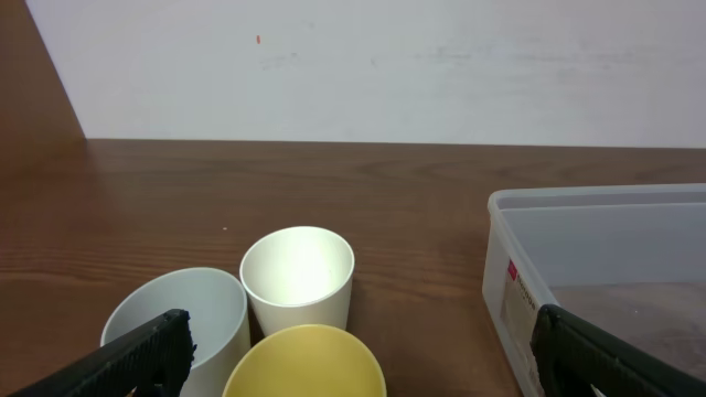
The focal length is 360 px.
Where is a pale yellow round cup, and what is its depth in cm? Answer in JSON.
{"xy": [310, 362], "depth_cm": 20.4}
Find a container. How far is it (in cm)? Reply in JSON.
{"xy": [597, 248], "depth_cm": 30.6}
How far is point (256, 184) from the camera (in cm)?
50.0
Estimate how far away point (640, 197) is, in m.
0.310
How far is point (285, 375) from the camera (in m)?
0.201
